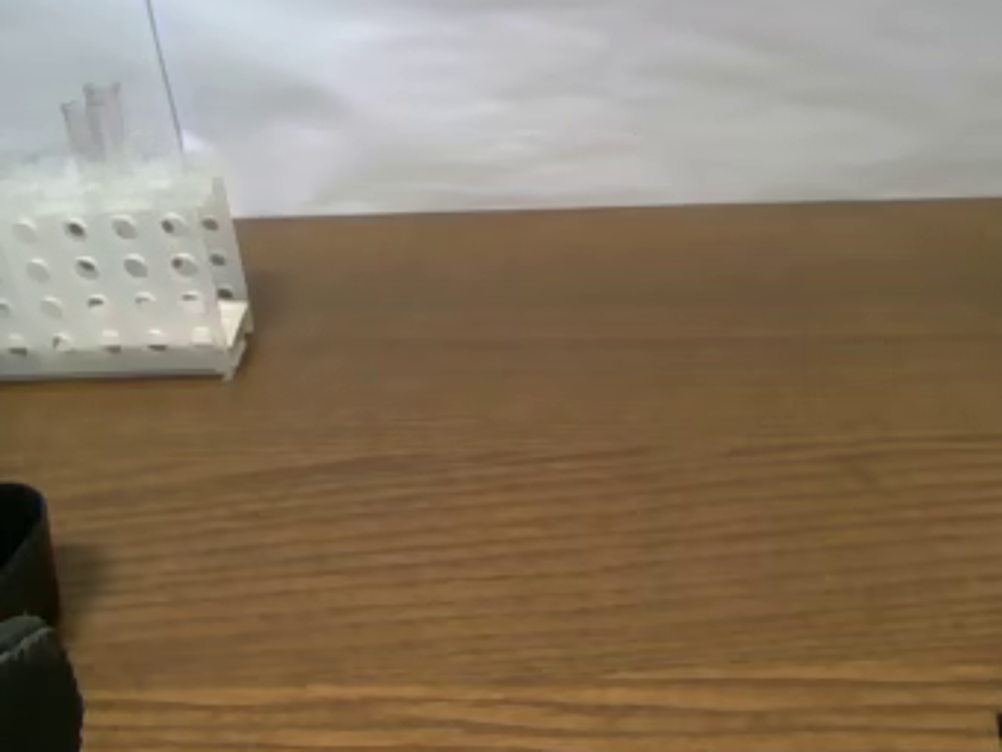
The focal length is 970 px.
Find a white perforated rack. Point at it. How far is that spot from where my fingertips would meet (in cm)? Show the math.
Where the fingertips would meet: pixel (546, 673), depth ≈ 9.8 cm
White perforated rack: pixel (48, 263), depth ≈ 43.4 cm
Forward = object depth - fingertip depth = 43.4 - 9.8 = 33.6 cm
Right of the fingertips ≈ -22.4 cm
Down from the fingertips ≈ -8.5 cm
Straight-line distance = √(forward² + right² + down²) = √(33.6² + (-22.4)² + (-8.5)²) = 41.3 cm
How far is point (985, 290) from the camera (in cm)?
51.7
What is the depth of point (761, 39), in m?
0.57
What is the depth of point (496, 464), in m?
0.40
